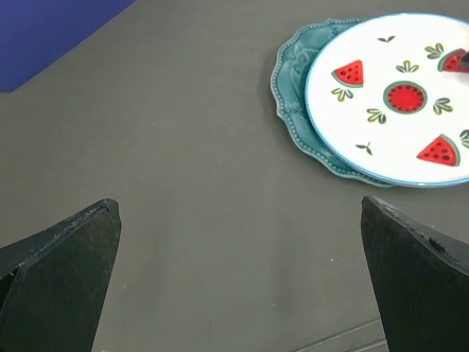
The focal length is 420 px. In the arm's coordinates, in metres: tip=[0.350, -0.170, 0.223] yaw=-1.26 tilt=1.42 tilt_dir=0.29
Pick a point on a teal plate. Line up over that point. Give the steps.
Teal plate: pixel (301, 48)
Going straight down, the gripper lands at: (206, 314)
Error right in the picture ≈ 0.087 m
Error up in the picture ≈ 0.263 m
Picture right, in the arm's axes = (cos(yaw), sin(yaw)) = (cos(-1.26), sin(-1.26)) = (0.306, -0.952)
Picture up, in the arm's axes = (-sin(yaw), cos(yaw)) = (0.952, 0.306)
Move = error right * picture right + error up * picture up = 0.087 * (0.306, -0.952) + 0.263 * (0.952, 0.306) = (0.277, -0.002) m
Goal = tip + move = (0.350, -0.170) + (0.277, -0.002) = (0.627, -0.172) m
Length of the move = sqrt(0.277^2 + (-0.002)^2) = 0.277 m
Lined up to begin with (within 0.02 m)? 0.277 >= 0.02, so no
